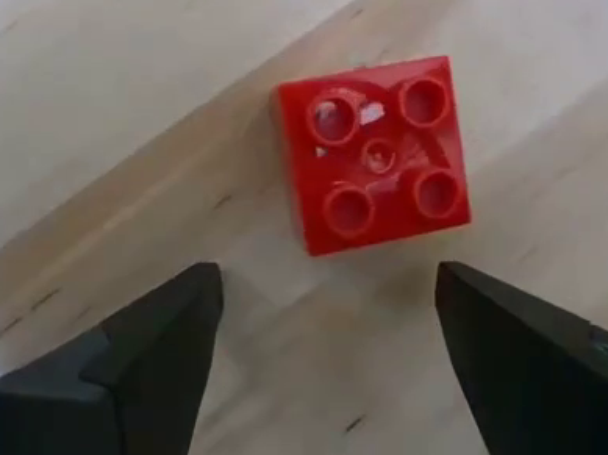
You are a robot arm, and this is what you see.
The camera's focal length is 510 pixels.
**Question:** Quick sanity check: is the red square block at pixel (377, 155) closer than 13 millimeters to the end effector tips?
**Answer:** nope

